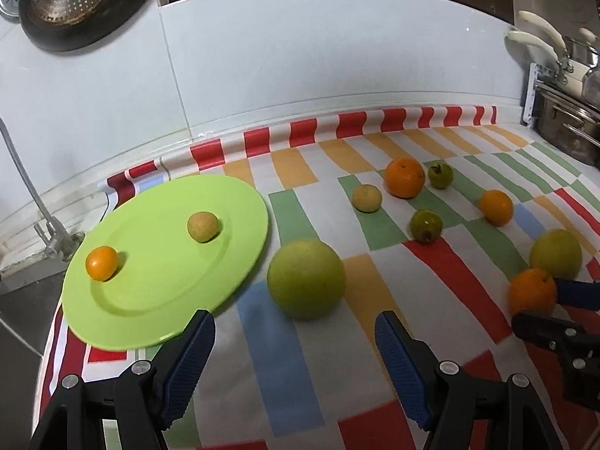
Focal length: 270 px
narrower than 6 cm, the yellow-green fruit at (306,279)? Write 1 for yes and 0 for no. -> 1
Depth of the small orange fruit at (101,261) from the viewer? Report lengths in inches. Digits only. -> 7.8
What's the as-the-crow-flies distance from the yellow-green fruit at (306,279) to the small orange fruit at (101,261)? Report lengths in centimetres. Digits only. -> 18.9
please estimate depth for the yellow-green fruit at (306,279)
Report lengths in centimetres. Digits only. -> 15.1
